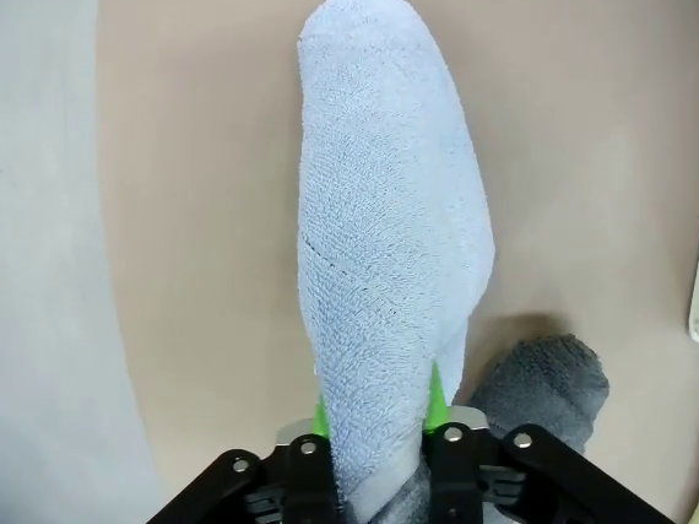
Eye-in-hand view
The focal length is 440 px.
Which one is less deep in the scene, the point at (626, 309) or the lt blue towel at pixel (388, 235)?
The lt blue towel at pixel (388, 235)
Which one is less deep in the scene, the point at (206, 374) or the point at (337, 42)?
The point at (337, 42)
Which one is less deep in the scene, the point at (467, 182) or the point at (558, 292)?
The point at (467, 182)
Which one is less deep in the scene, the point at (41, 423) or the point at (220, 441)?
The point at (220, 441)
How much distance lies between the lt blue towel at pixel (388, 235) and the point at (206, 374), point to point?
Approximately 9 inches
